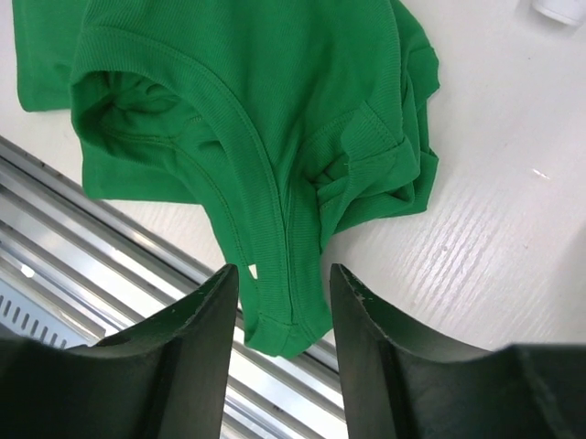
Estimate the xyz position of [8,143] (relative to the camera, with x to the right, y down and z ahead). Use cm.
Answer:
(-25.1, -7.0, 31.3)

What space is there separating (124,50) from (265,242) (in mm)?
136

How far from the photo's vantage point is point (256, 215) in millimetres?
226

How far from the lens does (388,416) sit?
0.065m

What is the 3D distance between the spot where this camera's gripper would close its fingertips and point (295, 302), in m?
0.095

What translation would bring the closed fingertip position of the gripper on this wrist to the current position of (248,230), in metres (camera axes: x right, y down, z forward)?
(-0.025, -0.015, 0.084)

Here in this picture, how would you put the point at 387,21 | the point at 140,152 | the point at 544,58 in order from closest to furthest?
the point at 387,21 → the point at 544,58 → the point at 140,152

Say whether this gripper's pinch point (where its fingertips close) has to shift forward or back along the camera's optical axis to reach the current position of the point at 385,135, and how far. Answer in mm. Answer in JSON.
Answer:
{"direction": "forward", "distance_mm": 38}

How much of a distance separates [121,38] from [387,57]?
14.6cm

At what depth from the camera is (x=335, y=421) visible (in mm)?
274

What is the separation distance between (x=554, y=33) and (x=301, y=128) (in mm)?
163

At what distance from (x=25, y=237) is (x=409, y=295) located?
33.2 cm

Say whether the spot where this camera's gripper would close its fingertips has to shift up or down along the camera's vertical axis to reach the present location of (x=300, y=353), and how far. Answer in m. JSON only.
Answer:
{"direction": "down", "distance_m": 0.081}

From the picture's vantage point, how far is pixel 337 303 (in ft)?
0.394

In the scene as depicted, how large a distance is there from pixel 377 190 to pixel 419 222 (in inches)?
1.95

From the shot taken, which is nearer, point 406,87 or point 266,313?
point 406,87

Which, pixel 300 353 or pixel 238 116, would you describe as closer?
pixel 238 116

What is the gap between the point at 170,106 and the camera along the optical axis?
0.251 metres

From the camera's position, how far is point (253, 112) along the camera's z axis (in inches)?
8.57

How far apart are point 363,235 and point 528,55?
15.2 centimetres

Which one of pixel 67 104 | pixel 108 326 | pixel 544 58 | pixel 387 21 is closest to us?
pixel 387 21

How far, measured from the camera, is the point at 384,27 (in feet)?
0.637

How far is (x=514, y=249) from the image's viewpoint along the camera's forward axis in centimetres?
23.3

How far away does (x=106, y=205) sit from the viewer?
29.8cm

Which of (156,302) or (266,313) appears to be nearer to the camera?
(266,313)

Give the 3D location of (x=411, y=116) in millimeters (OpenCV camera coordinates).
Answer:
(70, -62, 210)

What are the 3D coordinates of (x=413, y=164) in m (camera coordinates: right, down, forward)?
(0.068, -0.033, 0.203)
